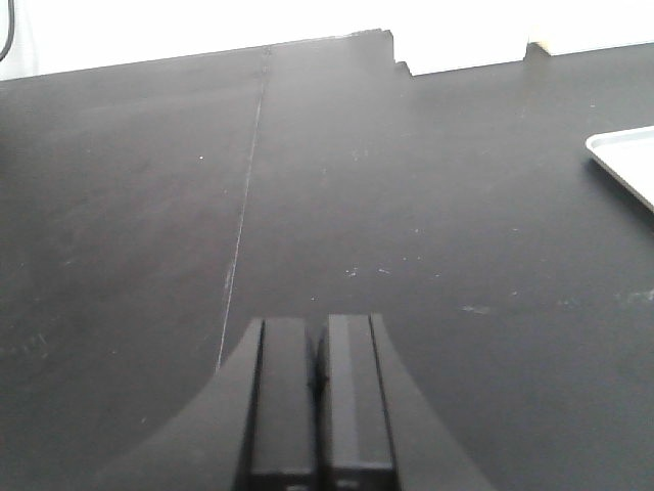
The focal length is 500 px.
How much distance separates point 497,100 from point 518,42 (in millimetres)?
110

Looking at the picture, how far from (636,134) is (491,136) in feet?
0.359

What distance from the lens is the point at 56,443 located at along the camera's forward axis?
0.257 m

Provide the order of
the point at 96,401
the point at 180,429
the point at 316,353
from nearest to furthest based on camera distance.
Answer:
1. the point at 180,429
2. the point at 316,353
3. the point at 96,401

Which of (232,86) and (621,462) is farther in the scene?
(232,86)

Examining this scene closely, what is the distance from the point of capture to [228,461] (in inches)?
2.68

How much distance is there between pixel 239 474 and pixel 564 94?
0.530 m

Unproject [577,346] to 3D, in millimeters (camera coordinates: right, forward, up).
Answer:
(136, 265, -63)

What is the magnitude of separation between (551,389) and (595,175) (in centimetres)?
20.4

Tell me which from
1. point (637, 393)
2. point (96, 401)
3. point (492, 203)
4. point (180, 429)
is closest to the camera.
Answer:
point (180, 429)

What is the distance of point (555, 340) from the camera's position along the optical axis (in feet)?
0.885

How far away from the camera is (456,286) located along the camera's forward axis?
311mm

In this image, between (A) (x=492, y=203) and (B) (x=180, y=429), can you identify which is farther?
(A) (x=492, y=203)

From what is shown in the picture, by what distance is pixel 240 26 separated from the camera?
76.6 centimetres

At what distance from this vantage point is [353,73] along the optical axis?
0.631 m

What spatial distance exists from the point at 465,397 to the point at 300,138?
1.045 ft

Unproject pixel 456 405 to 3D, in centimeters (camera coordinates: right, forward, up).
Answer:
(6.8, 24.7, -8.8)

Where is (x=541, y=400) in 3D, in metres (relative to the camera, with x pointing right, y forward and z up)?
(0.107, 0.244, -0.084)

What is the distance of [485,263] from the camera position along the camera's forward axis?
324mm

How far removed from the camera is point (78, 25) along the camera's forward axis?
2.470ft

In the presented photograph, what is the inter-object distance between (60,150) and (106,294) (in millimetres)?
278

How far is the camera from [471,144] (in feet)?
1.471

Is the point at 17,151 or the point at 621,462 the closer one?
the point at 621,462
